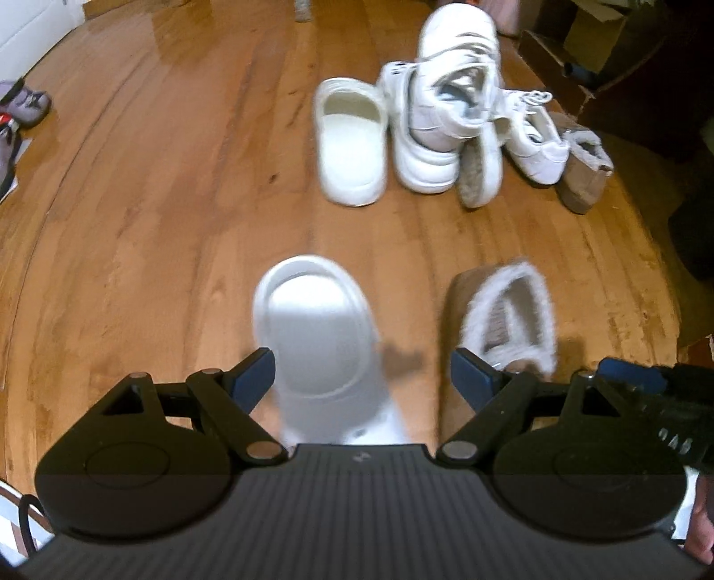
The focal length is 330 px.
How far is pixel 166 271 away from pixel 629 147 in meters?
0.99

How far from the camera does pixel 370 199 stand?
40.7 centimetres

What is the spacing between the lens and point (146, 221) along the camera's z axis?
0.38 m

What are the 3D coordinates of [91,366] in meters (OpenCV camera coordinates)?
(-0.319, 0.103, 0.290)

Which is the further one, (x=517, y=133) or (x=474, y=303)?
(x=517, y=133)

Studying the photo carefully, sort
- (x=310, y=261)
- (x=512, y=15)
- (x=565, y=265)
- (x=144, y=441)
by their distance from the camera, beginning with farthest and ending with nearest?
(x=512, y=15)
(x=565, y=265)
(x=310, y=261)
(x=144, y=441)

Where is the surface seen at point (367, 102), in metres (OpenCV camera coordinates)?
(0.011, -0.251, 0.425)

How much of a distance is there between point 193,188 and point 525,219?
1.536 feet

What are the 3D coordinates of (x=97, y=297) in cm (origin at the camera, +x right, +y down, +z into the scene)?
(-33.3, 2.3, 32.7)

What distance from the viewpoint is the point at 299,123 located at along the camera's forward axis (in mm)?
477

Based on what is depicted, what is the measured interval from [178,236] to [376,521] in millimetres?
415

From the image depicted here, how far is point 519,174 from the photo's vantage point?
0.47m

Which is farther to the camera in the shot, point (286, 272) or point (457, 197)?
point (457, 197)

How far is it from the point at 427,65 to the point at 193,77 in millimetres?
496

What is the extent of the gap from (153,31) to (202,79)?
1.703 ft

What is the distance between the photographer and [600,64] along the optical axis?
504mm

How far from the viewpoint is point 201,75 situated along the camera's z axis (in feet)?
1.76

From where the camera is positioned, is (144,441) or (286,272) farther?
(286,272)

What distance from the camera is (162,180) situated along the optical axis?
412 millimetres

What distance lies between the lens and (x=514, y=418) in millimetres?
72

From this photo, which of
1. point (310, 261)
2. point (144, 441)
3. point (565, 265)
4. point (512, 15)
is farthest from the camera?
point (512, 15)

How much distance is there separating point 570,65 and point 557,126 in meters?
0.23

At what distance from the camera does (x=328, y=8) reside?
731mm
